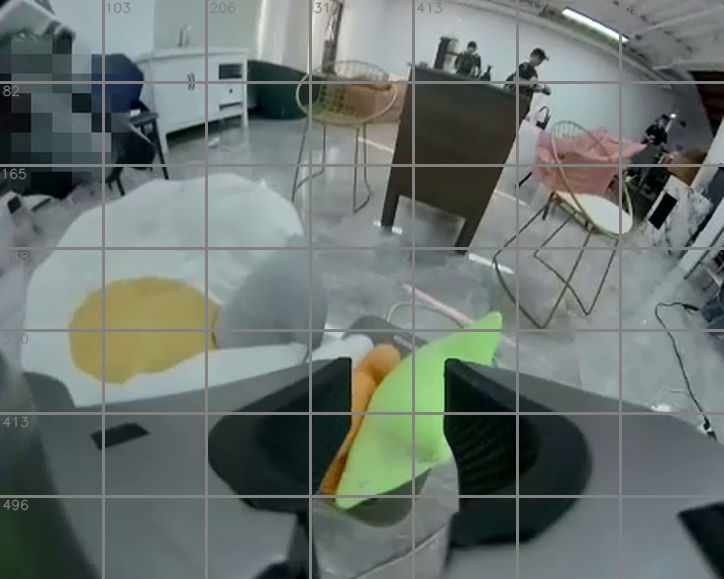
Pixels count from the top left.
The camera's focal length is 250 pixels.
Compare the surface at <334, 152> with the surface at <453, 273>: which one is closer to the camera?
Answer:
The surface at <453, 273>.
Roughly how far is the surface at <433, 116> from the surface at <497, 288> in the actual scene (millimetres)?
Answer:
789 mm.
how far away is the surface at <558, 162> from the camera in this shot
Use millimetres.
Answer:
601 mm.
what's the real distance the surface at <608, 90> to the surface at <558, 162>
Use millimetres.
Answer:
4688 mm.
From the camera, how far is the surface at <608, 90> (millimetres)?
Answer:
2047 mm.
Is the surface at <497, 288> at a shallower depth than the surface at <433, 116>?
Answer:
No.
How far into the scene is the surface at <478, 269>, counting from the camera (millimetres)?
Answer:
1091 mm.
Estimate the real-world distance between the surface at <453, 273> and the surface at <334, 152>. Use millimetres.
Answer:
1515 mm.
